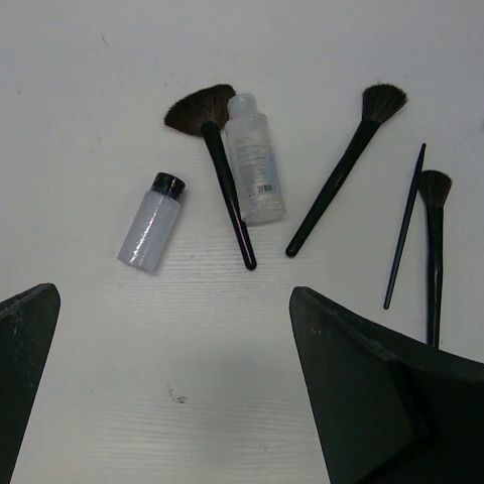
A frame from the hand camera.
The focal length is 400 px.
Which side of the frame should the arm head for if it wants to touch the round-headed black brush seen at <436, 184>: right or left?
right
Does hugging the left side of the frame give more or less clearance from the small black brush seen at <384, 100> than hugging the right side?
more
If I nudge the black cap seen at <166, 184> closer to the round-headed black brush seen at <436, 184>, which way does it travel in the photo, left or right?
right
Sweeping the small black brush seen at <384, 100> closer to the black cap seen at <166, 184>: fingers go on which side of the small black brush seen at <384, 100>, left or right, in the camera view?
right
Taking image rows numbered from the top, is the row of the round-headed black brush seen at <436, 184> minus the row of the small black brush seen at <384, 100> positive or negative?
positive
